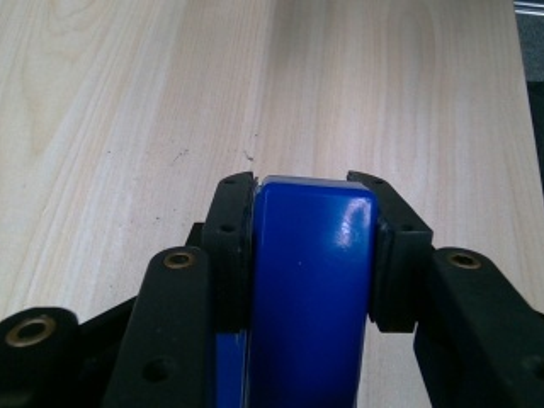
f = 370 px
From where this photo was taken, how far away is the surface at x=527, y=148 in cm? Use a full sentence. The image puts the surface at x=527, y=148 at a depth of 17.7 cm.
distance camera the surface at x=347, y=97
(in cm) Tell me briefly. The depth of the surface at x=347, y=97 is 18.7 cm.
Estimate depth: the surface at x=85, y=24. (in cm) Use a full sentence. In camera coordinates, the surface at x=85, y=24 has a depth of 20.7 cm.
